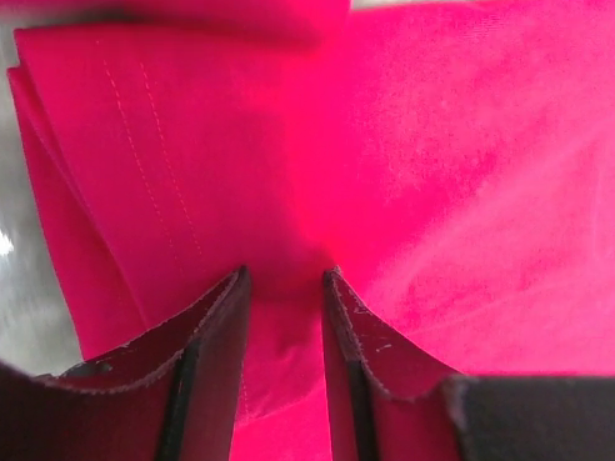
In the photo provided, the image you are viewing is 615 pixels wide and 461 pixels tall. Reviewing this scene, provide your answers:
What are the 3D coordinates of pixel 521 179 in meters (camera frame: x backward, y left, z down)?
(-0.177, -0.078, -0.019)

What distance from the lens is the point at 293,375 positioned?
0.542ft

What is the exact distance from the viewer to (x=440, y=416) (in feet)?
0.110

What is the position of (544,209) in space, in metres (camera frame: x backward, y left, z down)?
(-0.192, -0.093, -0.008)

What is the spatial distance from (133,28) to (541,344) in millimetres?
214

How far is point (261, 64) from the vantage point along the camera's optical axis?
125 millimetres

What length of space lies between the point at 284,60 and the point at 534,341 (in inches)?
6.90

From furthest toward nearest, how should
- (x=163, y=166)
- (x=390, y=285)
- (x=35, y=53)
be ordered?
(x=390, y=285)
(x=163, y=166)
(x=35, y=53)

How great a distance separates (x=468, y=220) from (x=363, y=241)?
0.144ft

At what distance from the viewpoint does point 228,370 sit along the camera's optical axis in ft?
0.357

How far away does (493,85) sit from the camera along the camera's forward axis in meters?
0.158

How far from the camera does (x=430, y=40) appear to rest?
144mm

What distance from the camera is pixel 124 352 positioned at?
8.3 cm

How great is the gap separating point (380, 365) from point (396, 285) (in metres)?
0.095

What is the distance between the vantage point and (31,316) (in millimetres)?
131

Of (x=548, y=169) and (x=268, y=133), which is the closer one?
(x=268, y=133)

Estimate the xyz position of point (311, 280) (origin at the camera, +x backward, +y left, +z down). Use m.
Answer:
(-0.155, -0.001, 0.016)

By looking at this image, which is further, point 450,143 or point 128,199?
point 450,143

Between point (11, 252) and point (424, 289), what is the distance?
0.437 ft

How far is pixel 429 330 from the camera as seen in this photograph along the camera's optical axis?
192 mm

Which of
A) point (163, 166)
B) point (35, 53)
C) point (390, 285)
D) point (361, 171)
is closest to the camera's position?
point (35, 53)

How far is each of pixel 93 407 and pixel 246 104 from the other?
0.096 metres

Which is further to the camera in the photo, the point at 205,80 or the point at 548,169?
the point at 548,169
